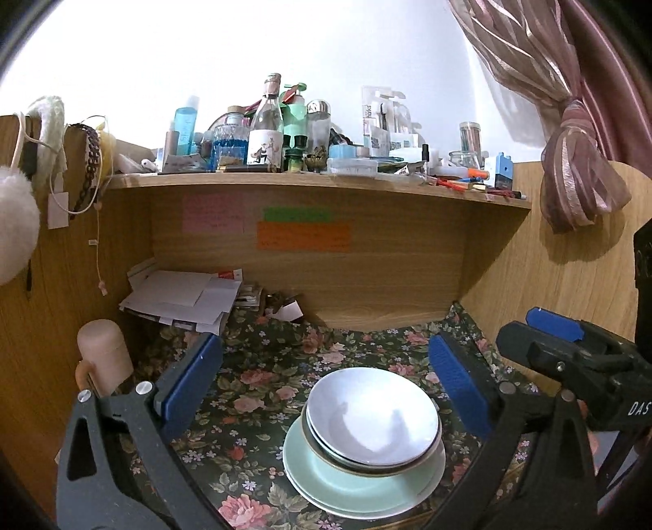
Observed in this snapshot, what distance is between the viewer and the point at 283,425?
0.294 meters

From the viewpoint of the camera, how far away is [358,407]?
0.916 ft

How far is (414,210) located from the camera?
0.561 metres

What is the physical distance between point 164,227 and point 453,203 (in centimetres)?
70.8

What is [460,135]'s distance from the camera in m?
0.487

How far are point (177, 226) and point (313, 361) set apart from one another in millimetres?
420

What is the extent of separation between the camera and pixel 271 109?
0.316 m

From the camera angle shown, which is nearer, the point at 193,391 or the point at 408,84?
the point at 193,391

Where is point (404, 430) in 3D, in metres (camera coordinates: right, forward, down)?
(0.093, 0.240, 0.199)

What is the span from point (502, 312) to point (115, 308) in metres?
0.774

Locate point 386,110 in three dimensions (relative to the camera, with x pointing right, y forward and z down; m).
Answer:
(0.124, 0.443, -0.319)

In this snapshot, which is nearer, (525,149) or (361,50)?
(525,149)

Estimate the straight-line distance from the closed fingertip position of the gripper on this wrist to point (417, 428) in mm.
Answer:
215

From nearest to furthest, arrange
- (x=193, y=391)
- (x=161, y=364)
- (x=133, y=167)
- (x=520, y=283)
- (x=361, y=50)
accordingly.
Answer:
(x=193, y=391) < (x=133, y=167) < (x=161, y=364) < (x=520, y=283) < (x=361, y=50)

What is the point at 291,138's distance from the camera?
1.181 ft

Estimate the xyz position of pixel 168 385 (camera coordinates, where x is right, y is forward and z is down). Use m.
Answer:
(-0.053, 0.064, 0.041)

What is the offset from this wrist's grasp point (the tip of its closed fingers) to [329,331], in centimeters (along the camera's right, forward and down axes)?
(0.6, 41.1, 11.7)

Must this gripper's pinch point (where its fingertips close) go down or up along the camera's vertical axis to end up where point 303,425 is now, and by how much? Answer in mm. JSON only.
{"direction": "down", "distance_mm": 127}

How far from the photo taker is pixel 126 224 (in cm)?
36.8

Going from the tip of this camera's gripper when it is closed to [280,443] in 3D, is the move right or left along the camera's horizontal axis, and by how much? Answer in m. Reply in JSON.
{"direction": "left", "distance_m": 0.060}

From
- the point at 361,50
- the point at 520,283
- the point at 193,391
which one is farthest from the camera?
the point at 361,50

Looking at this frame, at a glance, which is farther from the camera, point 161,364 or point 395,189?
point 161,364

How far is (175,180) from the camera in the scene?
276 millimetres

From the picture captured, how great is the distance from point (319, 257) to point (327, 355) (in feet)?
0.699

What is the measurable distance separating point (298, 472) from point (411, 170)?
415 millimetres

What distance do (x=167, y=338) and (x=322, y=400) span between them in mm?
305

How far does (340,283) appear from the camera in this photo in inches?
22.82
